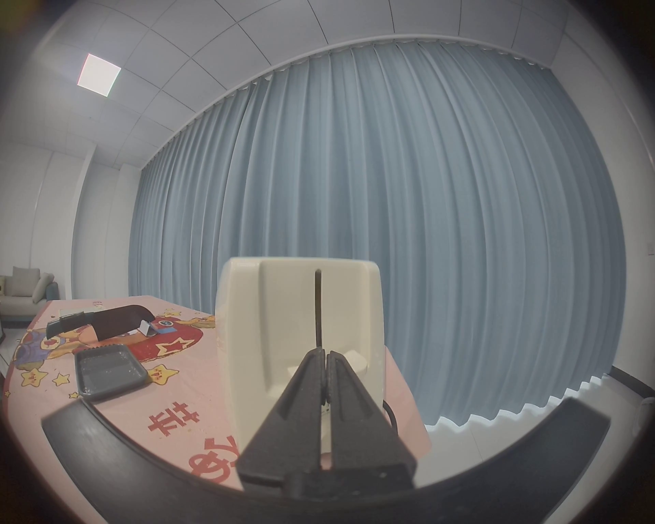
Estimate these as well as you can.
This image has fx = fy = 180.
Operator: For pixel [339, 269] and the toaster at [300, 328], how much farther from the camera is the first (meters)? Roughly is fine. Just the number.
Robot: 0.02
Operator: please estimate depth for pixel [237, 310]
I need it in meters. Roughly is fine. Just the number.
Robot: 0.09
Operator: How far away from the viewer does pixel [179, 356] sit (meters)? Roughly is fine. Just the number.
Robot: 0.23
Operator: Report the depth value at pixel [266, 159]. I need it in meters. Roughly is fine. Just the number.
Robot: 1.11
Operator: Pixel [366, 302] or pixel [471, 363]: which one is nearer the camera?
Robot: pixel [366, 302]
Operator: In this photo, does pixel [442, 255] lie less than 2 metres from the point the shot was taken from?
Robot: Yes.
